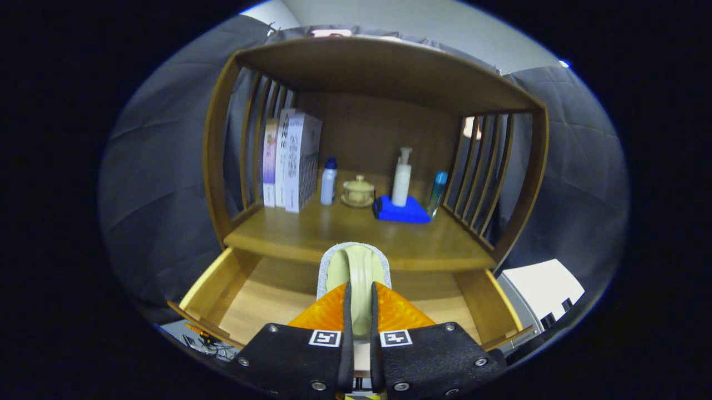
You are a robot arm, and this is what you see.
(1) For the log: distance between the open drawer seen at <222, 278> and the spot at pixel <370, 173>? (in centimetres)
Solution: 50.4 centimetres
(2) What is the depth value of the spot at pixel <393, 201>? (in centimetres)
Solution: 50.2 centimetres
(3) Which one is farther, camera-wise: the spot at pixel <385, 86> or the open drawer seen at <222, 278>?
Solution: the spot at pixel <385, 86>
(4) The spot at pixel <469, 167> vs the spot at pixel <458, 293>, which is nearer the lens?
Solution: the spot at pixel <458, 293>
